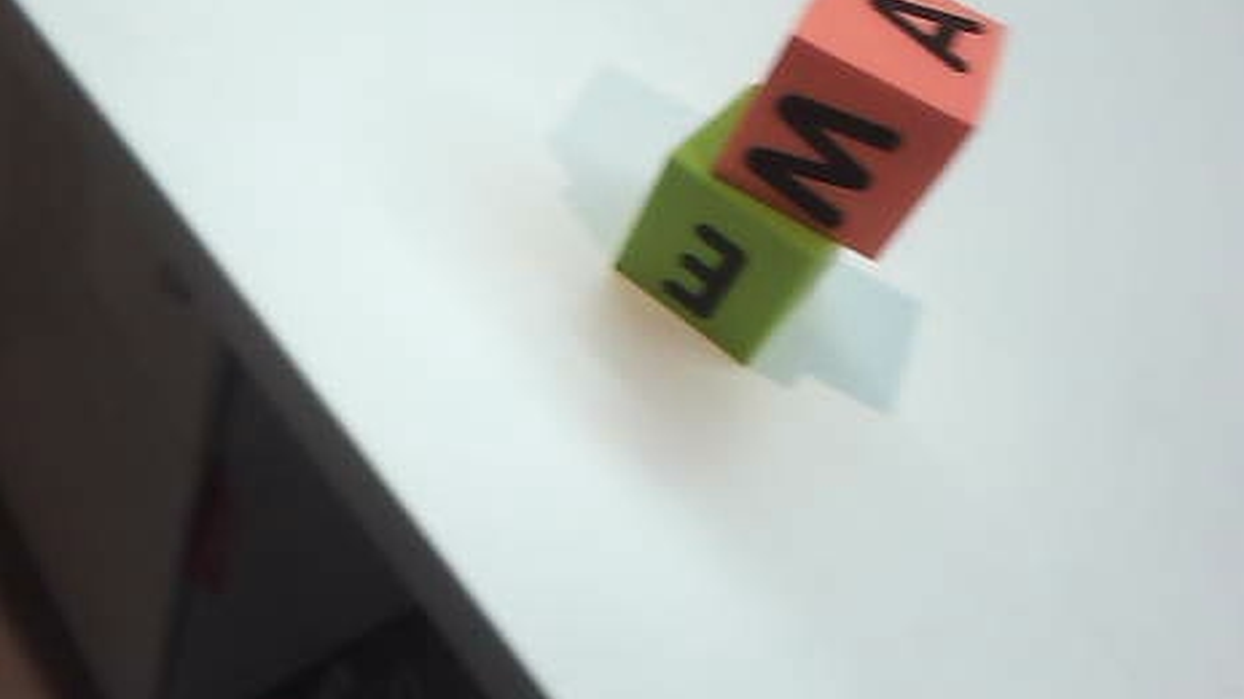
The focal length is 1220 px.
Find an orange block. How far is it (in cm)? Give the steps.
Pixel: (874, 95)
Edges: (782, 56), (952, 153)
Apparent size = √((952 - 782)² + (153 - 56)²) = 196 px
Actual size ≈ 4.7 cm
Depth = focal length · actual size / apparent size = 1220 · 4.7 / 196 = 29.3 cm
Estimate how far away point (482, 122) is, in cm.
39.2
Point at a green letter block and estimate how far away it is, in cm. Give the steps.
Pixel: (713, 251)
Edges: (667, 165), (815, 276)
Apparent size = √((815 - 667)² + (276 - 165)²) = 185 px
Actual size ≈ 4.9 cm
Depth = focal length · actual size / apparent size = 1220 · 4.9 / 185 = 32.3 cm
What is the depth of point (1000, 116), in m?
0.47
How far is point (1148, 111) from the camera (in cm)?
49.7
